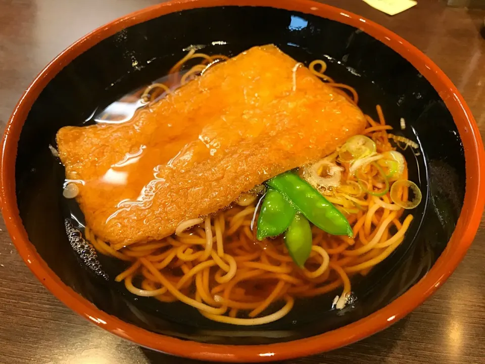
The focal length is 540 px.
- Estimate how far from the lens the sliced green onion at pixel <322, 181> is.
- 21.8cm
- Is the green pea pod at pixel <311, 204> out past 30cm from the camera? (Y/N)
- N
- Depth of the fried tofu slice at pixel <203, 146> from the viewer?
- 22.0cm
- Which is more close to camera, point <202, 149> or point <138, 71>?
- Point <202, 149>
